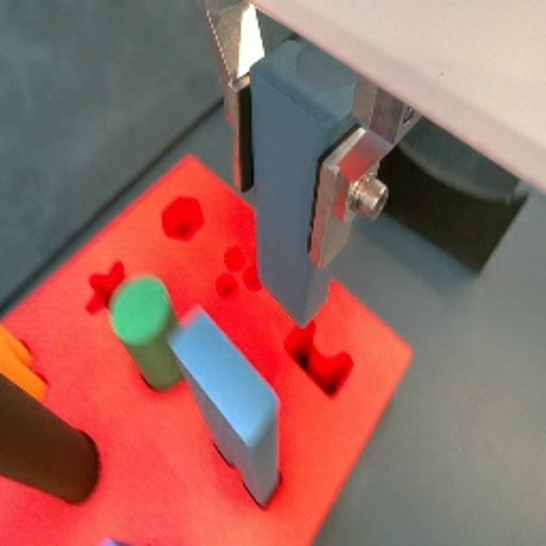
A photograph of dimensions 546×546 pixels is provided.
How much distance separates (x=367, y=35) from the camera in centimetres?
7.0

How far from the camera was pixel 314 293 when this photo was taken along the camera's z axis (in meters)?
0.170

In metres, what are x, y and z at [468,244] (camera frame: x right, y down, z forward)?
(0.179, -0.021, 0.295)

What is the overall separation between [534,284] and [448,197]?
0.334ft

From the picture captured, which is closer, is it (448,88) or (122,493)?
(448,88)

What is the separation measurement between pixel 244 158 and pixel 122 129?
26.6 cm

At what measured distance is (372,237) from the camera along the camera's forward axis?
326mm

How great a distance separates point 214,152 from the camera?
0.388 metres

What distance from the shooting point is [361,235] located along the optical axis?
0.327 m

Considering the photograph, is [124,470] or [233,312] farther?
[233,312]

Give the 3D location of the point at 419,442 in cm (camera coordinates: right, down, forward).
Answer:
(11.1, 9.2, 24.2)

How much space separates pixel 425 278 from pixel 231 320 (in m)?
0.185

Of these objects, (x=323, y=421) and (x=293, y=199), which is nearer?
(x=293, y=199)

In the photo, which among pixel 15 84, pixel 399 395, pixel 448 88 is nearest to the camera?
pixel 448 88

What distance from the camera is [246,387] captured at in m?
0.111

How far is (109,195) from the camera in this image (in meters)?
0.349

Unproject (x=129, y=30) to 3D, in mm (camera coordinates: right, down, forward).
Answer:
(-149, -198, 357)

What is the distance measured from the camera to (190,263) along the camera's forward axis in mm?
257

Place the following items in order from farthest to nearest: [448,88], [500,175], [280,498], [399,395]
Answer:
[500,175] → [399,395] → [280,498] → [448,88]

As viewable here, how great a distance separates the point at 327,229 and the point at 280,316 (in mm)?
116

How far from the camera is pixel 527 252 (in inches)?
12.31

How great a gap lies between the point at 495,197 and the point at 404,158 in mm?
75

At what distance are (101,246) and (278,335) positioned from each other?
0.154 meters
